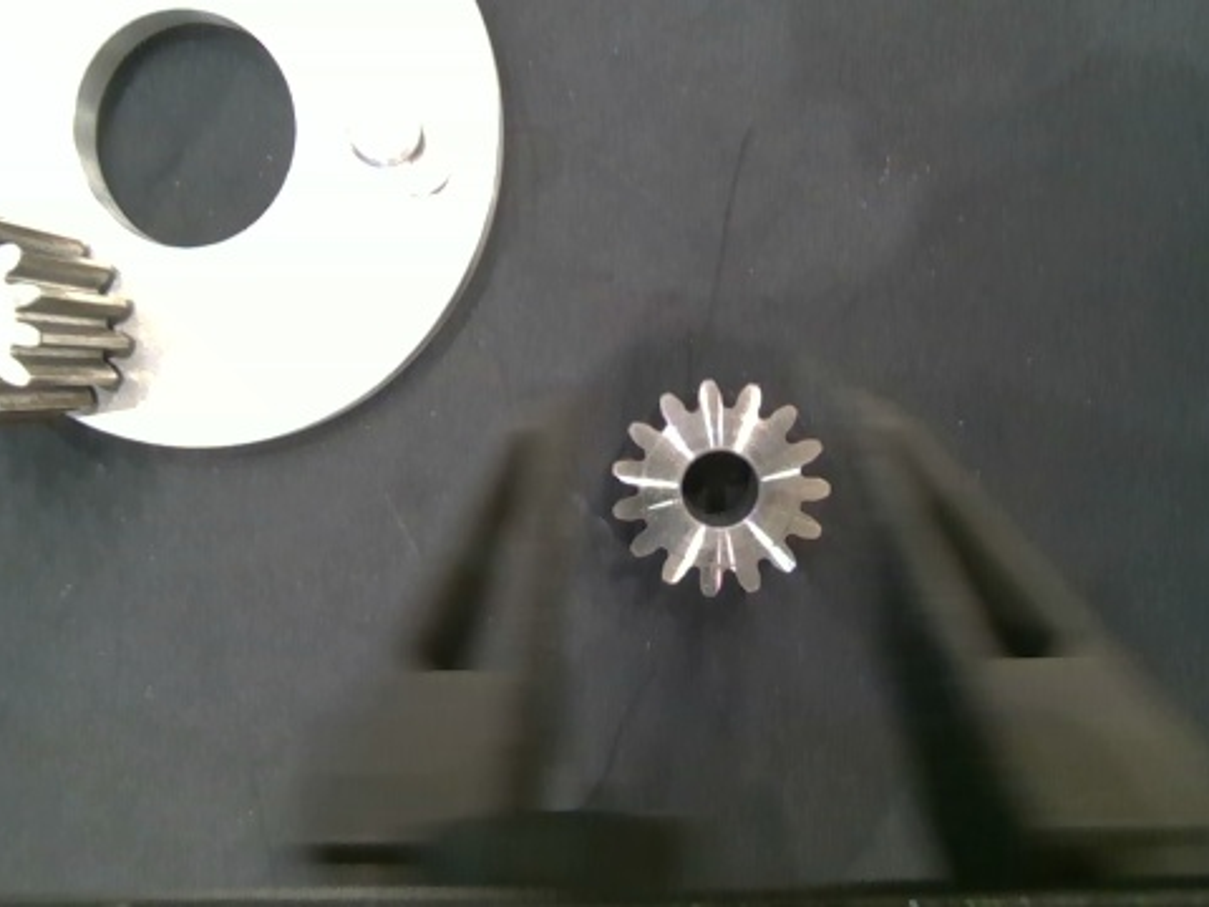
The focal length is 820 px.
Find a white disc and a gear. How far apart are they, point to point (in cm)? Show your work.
White disc: pixel (285, 316), depth ≈ 17.9 cm
Gear: pixel (716, 477), depth ≈ 16.7 cm
Gap in the image plane ≈ 10.0 cm
Depth gap = 17.9 - 16.7 = 1.2 cm
Straight-line distance = √(gap in the image plane² + depth gap²) = √(10.0² + 1.2²) = 10.1 cm
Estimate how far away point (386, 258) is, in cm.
17.7
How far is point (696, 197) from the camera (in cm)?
17.8
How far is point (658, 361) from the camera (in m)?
0.181
